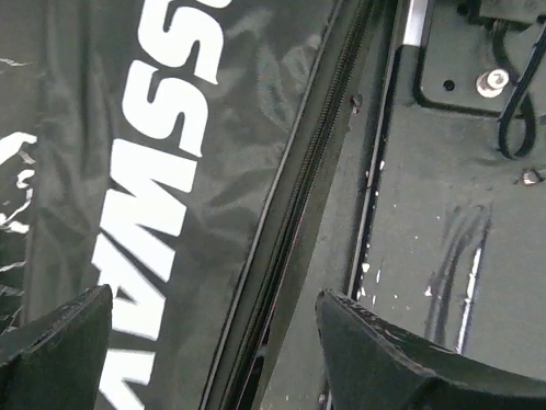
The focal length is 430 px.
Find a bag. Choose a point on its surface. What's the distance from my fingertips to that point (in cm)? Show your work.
Where the fingertips would meet: at (213, 299), depth ≈ 14.9 cm
Bag: at (198, 94), depth ≈ 24.3 cm
Forward = object depth - fingertip depth = 24.3 - 14.9 = 9.4 cm
Right of the fingertips ≈ -0.9 cm
Down from the fingertips ≈ -10.4 cm
Distance = sqrt(forward^2 + right^2 + down^2) = sqrt(9.4^2 + (-0.9)^2 + (-10.4)^2) = 14.0 cm
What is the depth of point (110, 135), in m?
0.247
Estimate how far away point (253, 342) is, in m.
0.237
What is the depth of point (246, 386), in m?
0.239
